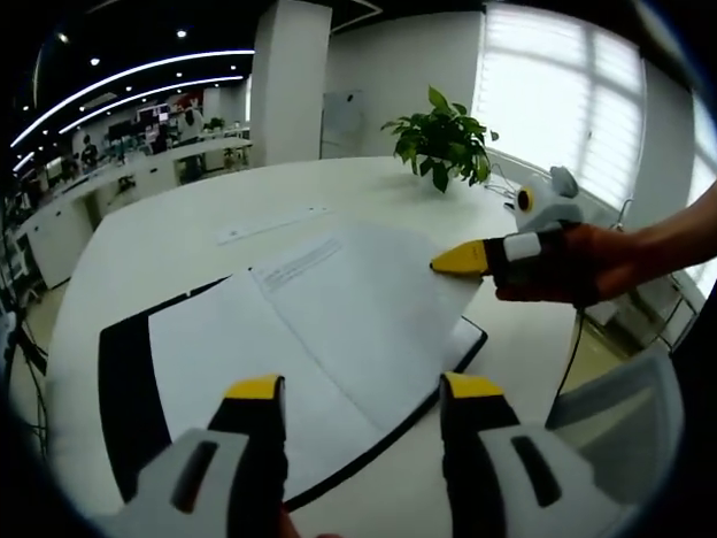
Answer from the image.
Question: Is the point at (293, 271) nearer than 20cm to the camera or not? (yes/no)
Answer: no

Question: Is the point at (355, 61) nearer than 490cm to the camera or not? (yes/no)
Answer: yes

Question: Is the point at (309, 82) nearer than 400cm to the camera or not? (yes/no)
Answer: yes

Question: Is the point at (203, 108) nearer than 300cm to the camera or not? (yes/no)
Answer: no

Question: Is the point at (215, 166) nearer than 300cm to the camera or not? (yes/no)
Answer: no

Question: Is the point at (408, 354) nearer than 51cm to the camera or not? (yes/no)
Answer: yes

